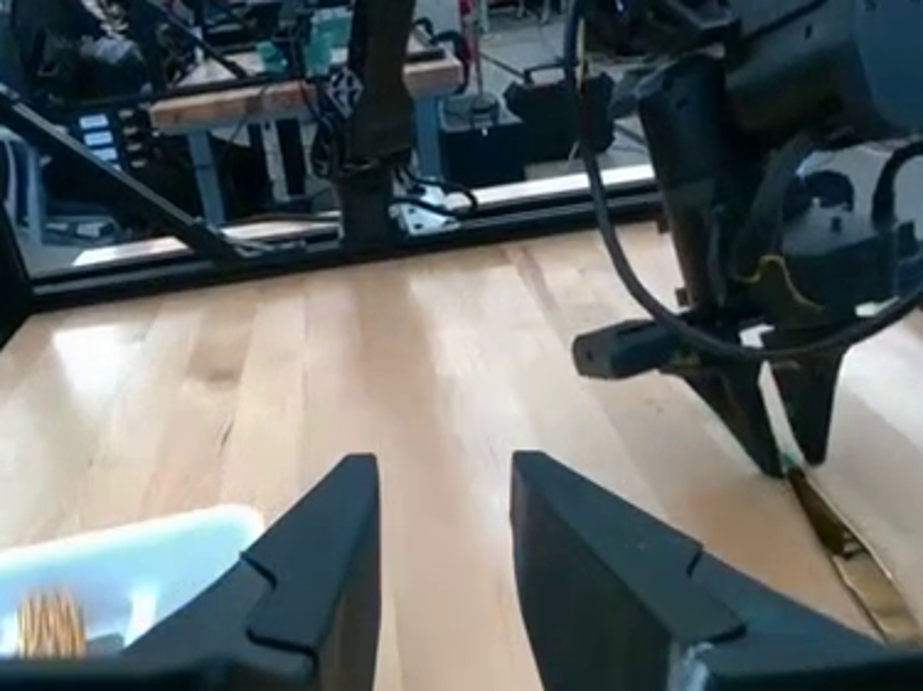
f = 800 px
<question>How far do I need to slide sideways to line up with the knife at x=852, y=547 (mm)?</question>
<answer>right: 208 mm</answer>
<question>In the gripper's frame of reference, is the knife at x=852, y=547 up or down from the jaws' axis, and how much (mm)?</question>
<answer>down: 149 mm</answer>
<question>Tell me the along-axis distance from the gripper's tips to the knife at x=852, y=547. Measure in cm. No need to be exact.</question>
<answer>21 cm</answer>
